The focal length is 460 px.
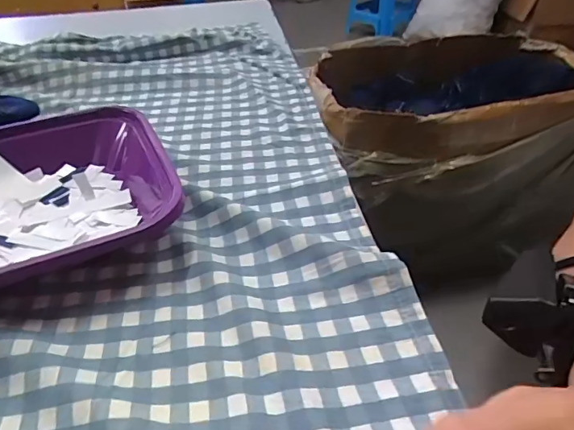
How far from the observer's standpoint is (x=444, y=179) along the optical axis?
1065mm

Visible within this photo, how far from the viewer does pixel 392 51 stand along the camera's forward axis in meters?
1.344

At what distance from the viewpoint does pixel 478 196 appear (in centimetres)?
111.6

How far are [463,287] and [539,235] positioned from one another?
0.231m

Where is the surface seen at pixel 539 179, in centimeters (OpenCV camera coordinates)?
(59.4, -8.5, 113.6)

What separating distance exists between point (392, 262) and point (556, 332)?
88 mm

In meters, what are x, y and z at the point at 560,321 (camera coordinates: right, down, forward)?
(0.140, 0.055, 0.248)

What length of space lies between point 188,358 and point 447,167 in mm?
931

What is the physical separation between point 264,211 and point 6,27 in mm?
818

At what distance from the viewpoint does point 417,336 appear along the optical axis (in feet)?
0.810

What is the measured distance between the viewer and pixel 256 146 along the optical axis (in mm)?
404

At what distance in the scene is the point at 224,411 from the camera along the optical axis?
214 mm

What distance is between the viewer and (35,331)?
0.804 feet

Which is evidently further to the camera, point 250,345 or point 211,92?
point 211,92

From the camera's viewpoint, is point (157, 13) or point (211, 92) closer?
point (211, 92)

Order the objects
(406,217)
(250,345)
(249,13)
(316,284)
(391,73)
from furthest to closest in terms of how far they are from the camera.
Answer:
(391,73)
(406,217)
(249,13)
(316,284)
(250,345)

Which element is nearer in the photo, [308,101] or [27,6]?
[308,101]

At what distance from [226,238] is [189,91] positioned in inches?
10.02

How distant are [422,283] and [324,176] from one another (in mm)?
1013

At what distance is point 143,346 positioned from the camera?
241 mm

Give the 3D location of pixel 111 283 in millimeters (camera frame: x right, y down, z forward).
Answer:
(-110, 43, 279)

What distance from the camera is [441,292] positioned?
130.9 cm

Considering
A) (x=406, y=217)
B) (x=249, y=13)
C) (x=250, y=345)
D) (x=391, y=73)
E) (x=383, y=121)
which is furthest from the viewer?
(x=391, y=73)
